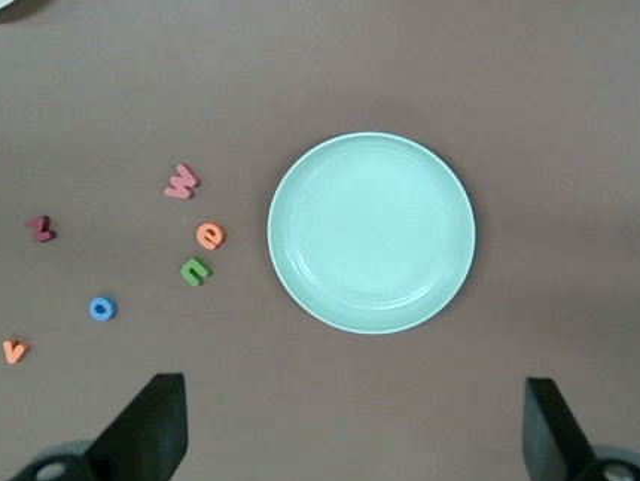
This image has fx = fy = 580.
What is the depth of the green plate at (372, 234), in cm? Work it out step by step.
Actual size ≈ 19.9 cm
Edges: (267, 233), (475, 233)
Size in pixels = 475 − 267 = 208 px
Distance from the camera = focal length × actual size ÷ size in pixels = 580 × 19.9 ÷ 208 = 55.5 cm
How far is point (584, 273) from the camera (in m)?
0.570
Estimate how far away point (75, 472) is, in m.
0.106
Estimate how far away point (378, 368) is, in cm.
60.0
